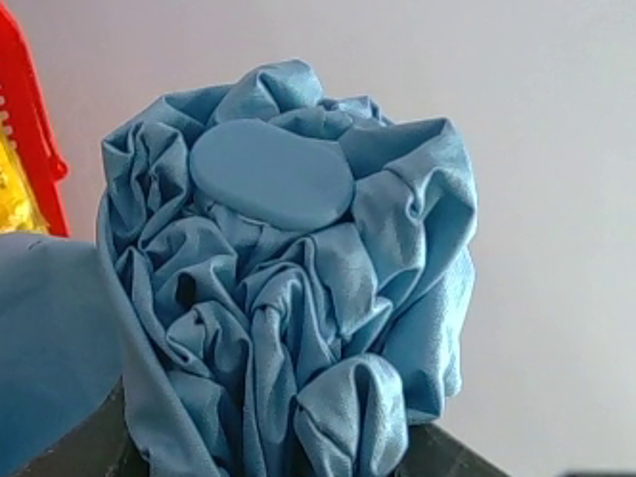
Operator: Distance of the surface at (462, 115) relative to the surface at (248, 209)? A rough figure will do.
Robot: 0.77 meters.
Operator: Distance of the surface at (499, 399) relative to the surface at (219, 317)? A rough figure will do.
Robot: 0.76 meters.
Operator: Distance of the surface at (479, 52) relative to the surface at (328, 46)? A rough figure will do.
Robot: 0.17 meters.
